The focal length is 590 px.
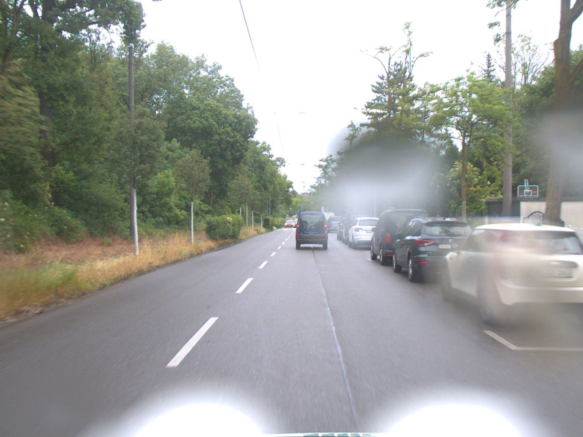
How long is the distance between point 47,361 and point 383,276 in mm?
10457

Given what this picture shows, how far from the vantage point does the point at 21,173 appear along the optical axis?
2621 cm

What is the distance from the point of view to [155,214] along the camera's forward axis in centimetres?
4556

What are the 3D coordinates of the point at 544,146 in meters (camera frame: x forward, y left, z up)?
(34.98, -15.31, 4.14)

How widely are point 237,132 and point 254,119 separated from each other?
2.40 metres

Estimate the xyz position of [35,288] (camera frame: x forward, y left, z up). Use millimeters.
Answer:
(10963, 4648, -1221)

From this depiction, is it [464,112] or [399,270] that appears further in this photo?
[464,112]

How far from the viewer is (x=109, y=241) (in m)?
30.8

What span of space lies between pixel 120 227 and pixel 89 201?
3.77 meters

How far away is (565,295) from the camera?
26.5 ft

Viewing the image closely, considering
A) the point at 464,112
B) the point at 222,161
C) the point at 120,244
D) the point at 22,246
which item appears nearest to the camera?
the point at 464,112

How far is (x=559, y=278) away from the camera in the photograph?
756cm

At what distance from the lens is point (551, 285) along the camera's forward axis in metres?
8.13

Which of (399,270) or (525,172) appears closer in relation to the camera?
(399,270)

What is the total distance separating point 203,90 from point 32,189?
4867cm

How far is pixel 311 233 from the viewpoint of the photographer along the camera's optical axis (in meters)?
28.8

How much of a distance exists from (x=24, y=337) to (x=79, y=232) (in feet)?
75.6

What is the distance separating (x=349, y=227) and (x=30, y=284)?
26.1 metres

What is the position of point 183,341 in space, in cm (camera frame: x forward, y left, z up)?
(741, 135, -146)

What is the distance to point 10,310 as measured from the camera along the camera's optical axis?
981 cm

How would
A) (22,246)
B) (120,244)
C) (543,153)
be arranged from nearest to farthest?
(22,246)
(120,244)
(543,153)

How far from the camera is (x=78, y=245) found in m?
29.2
